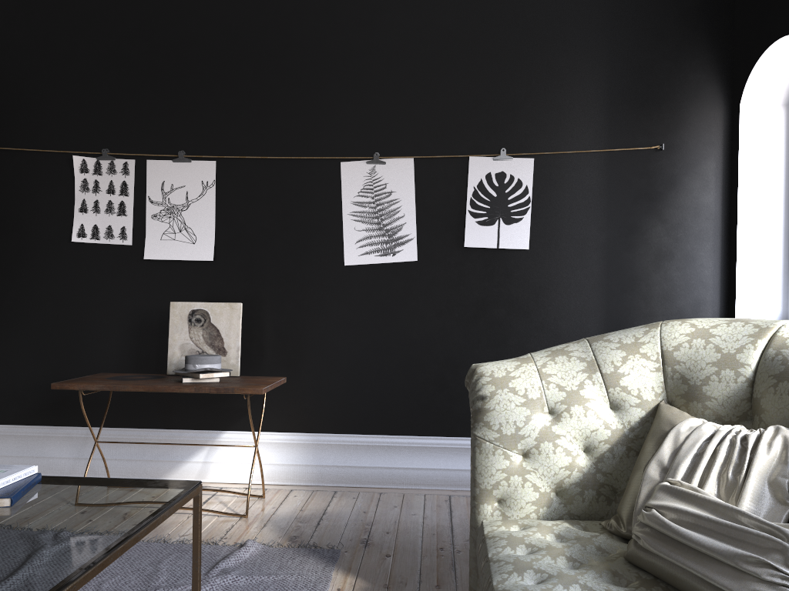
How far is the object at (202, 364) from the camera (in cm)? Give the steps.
Opposite edges: (177, 372), (229, 370)
Physical span ≈ 29.5 cm
Span in pixels = √((229 − 177)² + (372 − 370)²) = 52 px
Focal length ≈ 680 px
Depth = focal length × physical span / span in pixels = 680 × 29.5 / 52 = 385.8 cm
